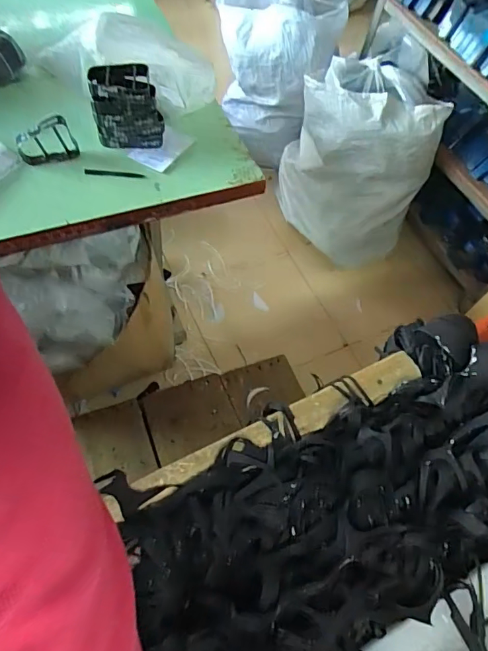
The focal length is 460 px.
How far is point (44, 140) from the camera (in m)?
0.983
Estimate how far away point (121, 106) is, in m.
0.983
